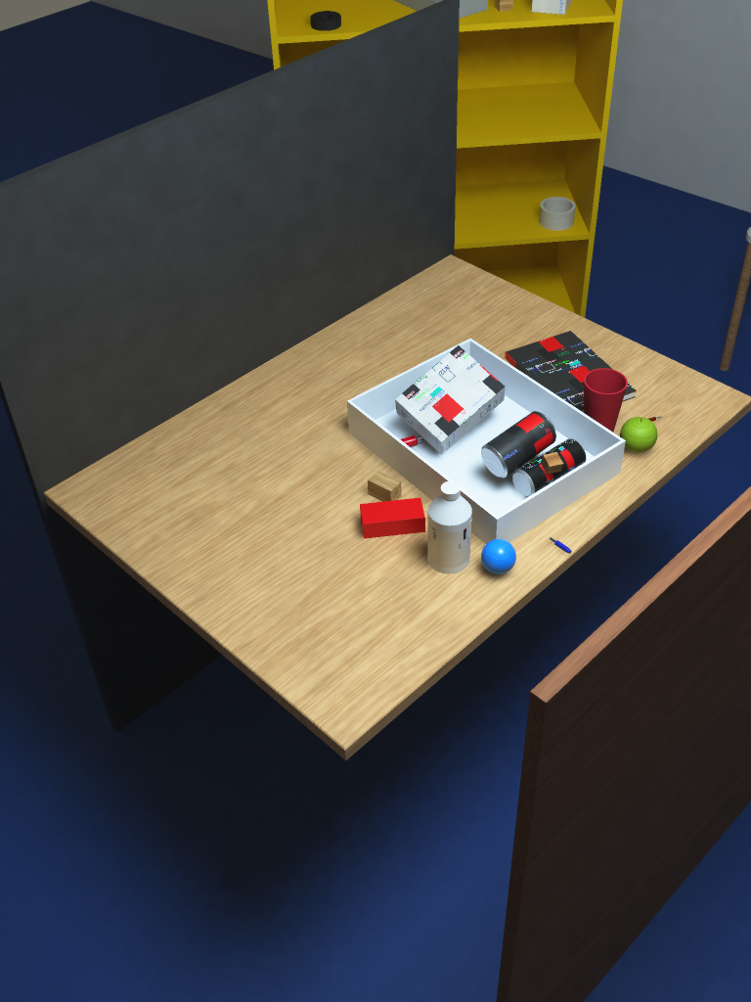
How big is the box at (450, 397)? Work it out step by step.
Actual size ≈ 16.8 cm
Opposite edges: (414, 430), (484, 368)
Size in pixels = √((484 − 414)² + (430 − 368)²) = 94 px
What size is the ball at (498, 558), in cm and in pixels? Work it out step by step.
Actual size ≈ 5.4 cm
Opposite edges: (498, 539), (498, 573)
Size in pixels = 573 − 539 = 34 px
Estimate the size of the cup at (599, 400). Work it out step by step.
Actual size ≈ 9.7 cm
Opposite edges: (594, 419), (609, 368)
Size in pixels = √((609 − 594)² + (419 − 368)²) = 53 px
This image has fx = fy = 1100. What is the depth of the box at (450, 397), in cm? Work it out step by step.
Depth = focal length × actual size ÷ size in pixels = 1100 × 16.8 ÷ 94 = 196.6 cm
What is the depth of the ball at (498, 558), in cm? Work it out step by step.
Depth = focal length × actual size ÷ size in pixels = 1100 × 5.4 ÷ 34 = 174.7 cm
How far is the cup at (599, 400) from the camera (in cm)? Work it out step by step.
Depth = focal length × actual size ÷ size in pixels = 1100 × 9.7 ÷ 53 = 201.3 cm
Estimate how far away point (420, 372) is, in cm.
207.1
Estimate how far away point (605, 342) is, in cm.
222.1
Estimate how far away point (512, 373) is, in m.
2.051
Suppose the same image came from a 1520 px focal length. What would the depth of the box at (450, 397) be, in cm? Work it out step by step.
Depth = focal length × actual size ÷ size in pixels = 1520 × 16.8 ÷ 94 = 271.7 cm
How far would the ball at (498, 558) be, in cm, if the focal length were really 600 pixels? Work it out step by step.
Depth = focal length × actual size ÷ size in pixels = 600 × 5.4 ÷ 34 = 95.3 cm
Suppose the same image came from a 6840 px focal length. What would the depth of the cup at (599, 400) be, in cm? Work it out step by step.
Depth = focal length × actual size ÷ size in pixels = 6840 × 9.7 ÷ 53 = 1251.8 cm
